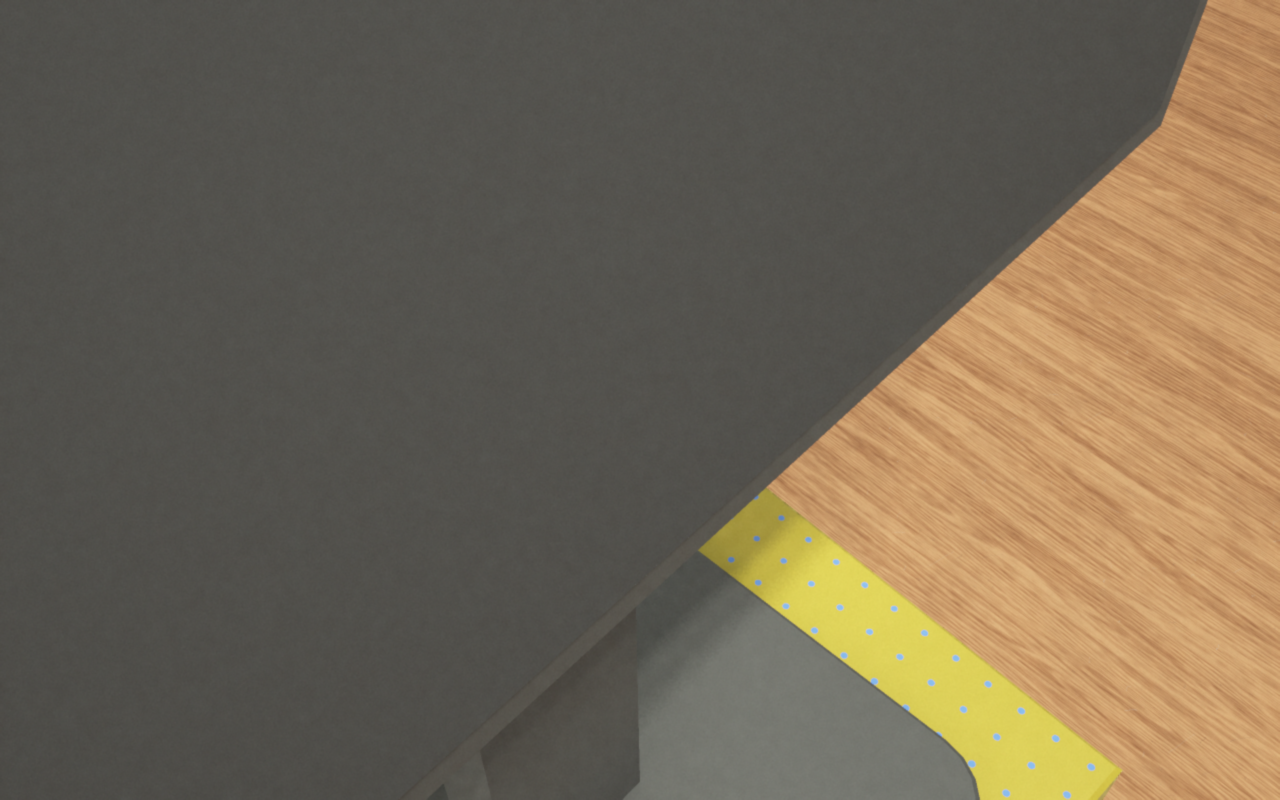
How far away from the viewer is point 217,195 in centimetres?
14.0

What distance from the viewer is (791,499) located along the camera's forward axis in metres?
1.521

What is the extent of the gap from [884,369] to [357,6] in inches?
9.00

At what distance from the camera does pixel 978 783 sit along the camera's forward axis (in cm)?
41.7

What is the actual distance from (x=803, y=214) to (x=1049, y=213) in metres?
0.158

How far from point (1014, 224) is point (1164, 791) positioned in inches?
43.66

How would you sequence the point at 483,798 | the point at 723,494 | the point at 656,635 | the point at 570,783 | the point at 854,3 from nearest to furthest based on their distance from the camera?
the point at 854,3
the point at 723,494
the point at 483,798
the point at 570,783
the point at 656,635

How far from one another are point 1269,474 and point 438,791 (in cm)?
141.7

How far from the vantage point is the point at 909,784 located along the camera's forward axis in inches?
16.01

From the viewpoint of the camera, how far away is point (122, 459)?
151 mm

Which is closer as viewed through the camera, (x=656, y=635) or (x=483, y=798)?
(x=483, y=798)

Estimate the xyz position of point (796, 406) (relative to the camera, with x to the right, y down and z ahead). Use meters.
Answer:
(0.039, 0.002, 0.307)

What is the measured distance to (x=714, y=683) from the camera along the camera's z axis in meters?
0.431

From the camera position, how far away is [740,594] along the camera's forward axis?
45.5 centimetres

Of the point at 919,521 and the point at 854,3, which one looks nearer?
the point at 854,3

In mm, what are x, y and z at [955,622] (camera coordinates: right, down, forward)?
(359, 253, 1406)

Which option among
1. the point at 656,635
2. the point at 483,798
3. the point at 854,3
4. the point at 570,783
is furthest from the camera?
the point at 656,635

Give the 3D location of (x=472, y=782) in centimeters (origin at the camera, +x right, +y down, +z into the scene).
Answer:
(-4.4, 10.1, 32.6)

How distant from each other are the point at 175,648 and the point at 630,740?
222mm

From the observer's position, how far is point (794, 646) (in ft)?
1.446

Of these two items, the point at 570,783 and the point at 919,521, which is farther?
the point at 919,521

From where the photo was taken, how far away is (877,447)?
1.573 meters

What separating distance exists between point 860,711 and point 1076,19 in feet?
0.770
